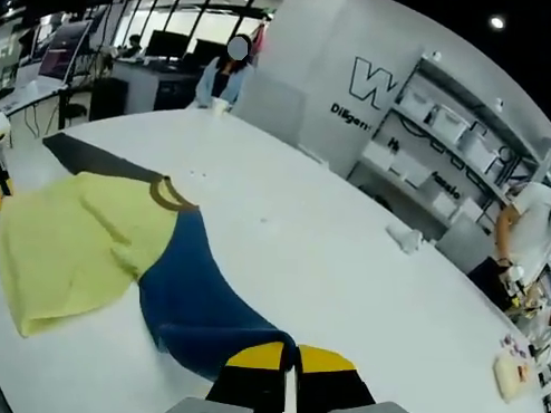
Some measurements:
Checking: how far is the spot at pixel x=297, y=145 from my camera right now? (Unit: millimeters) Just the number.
1450
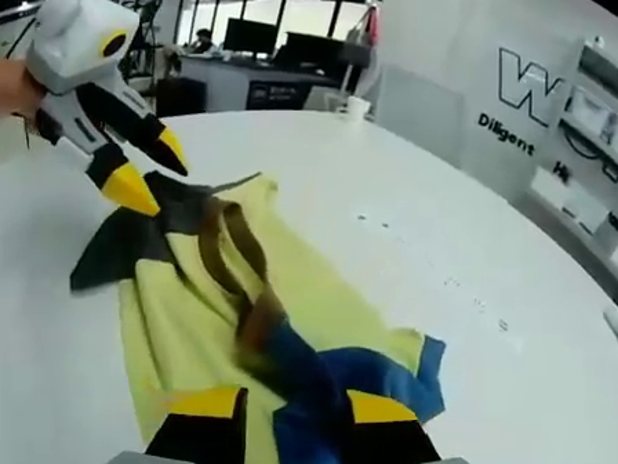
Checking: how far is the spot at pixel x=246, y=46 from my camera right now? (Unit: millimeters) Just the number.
2367
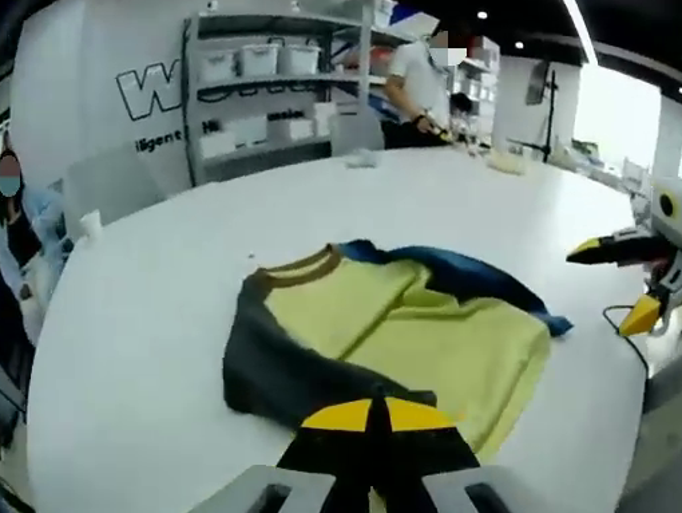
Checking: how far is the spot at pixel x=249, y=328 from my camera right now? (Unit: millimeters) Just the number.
271
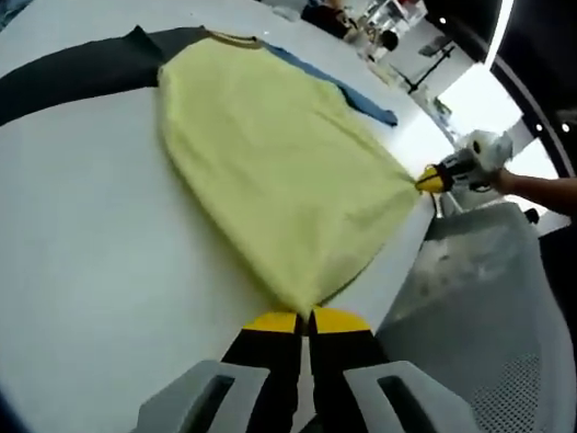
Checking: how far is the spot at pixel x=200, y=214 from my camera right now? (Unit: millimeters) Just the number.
145
